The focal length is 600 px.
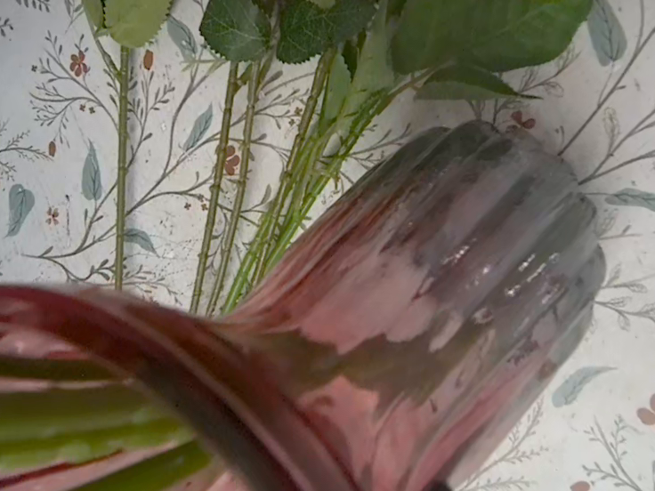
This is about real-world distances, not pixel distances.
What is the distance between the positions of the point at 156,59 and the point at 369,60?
140mm

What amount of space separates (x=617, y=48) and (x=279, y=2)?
0.147 m

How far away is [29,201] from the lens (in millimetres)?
382

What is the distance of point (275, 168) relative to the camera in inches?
12.16

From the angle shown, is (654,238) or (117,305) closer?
(117,305)

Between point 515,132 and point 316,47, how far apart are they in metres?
0.095

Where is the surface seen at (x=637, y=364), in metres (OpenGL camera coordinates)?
(0.136, -0.048, -0.255)

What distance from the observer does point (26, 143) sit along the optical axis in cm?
37.4

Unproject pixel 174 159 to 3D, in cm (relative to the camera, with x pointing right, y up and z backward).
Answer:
(-8.1, 4.6, -33.3)

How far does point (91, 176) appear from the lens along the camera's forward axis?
0.359m

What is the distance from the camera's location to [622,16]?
228mm

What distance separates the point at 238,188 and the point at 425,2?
13.9 centimetres

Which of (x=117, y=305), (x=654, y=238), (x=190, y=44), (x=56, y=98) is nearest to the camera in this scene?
(x=117, y=305)

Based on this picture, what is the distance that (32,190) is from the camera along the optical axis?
1.244 feet

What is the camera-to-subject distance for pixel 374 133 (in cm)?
28.3

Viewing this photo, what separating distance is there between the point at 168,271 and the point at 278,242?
78 millimetres

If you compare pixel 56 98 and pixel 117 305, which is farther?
pixel 56 98

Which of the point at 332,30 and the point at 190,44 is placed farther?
the point at 190,44

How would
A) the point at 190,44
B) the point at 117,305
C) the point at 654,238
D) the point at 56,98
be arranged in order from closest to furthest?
the point at 117,305, the point at 654,238, the point at 190,44, the point at 56,98

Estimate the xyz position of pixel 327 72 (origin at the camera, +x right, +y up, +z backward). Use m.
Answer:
(0.001, 0.074, -0.265)

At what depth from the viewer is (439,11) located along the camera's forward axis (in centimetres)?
22.9

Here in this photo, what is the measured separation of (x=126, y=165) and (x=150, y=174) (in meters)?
0.016

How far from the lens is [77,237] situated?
1.218 ft
